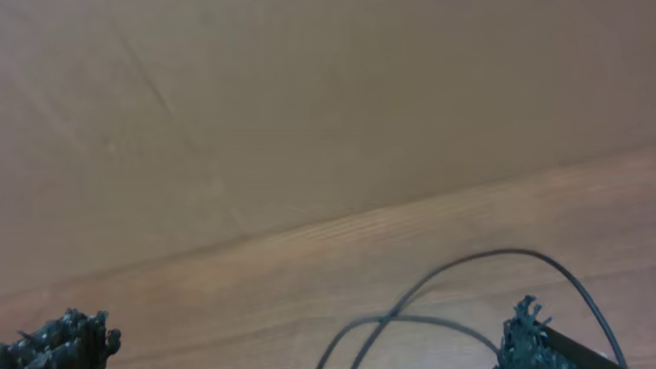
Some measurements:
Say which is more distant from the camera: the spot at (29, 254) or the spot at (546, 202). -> The spot at (29, 254)
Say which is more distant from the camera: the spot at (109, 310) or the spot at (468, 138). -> The spot at (109, 310)
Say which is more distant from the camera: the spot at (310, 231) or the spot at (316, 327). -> The spot at (310, 231)
